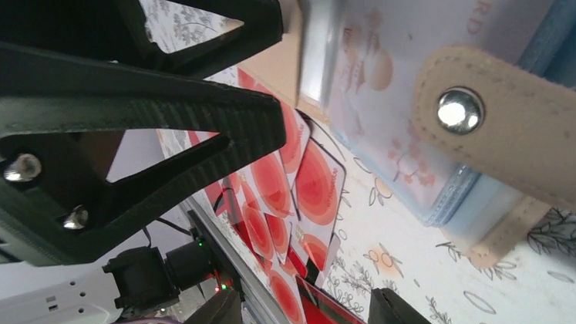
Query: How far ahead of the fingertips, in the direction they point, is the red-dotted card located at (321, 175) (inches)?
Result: 3.4
